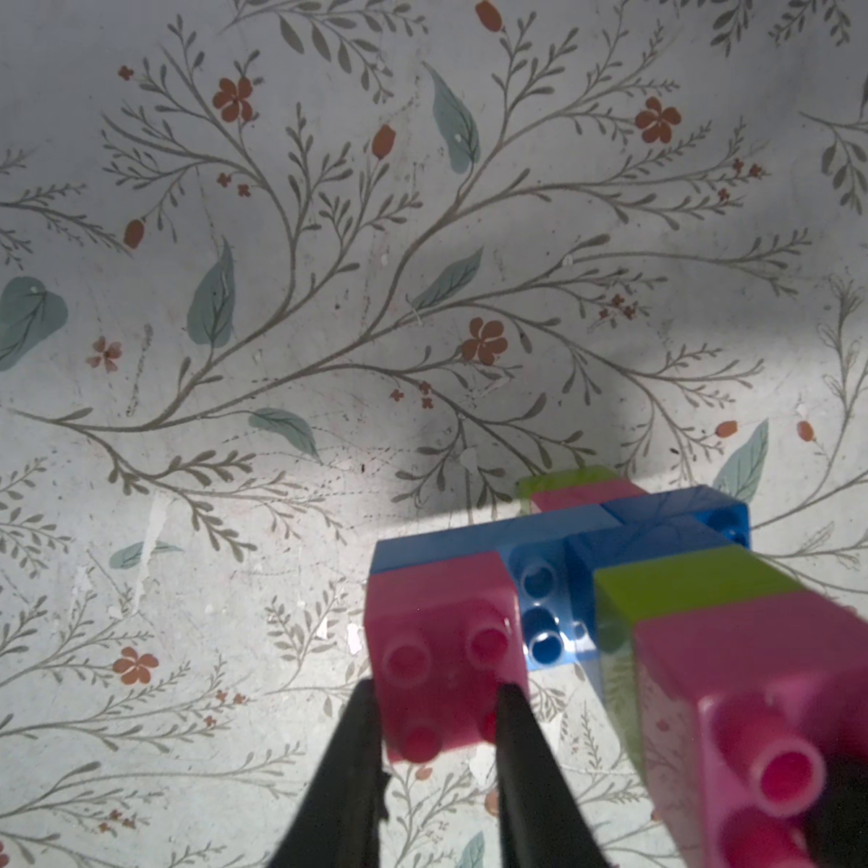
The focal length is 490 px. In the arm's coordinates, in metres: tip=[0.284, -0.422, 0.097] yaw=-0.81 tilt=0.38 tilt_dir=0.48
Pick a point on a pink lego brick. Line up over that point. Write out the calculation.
Pink lego brick: at (440, 610)
Going straight down, the gripper lands at: (452, 706)
Offset right in the picture ≈ -0.003 m
Offset up in the picture ≈ 0.018 m
Picture right, in the arm's axes = (cos(yaw), sin(yaw)) = (cos(-0.81), sin(-0.81)) = (0.689, -0.724)
Picture up, in the arm's axes = (-sin(yaw), cos(yaw)) = (0.724, 0.689)
Move = offset right × picture right + offset up × picture up = -0.003 × (0.689, -0.724) + 0.018 × (0.724, 0.689) = (0.011, 0.015) m
Goal = tip + move = (0.284, -0.422) + (0.011, 0.015) = (0.295, -0.407) m
Length of the move = √(0.011² + 0.015²) = 0.019 m
Already lined up (within 0.02 m)? 0.019 < 0.02, so yes
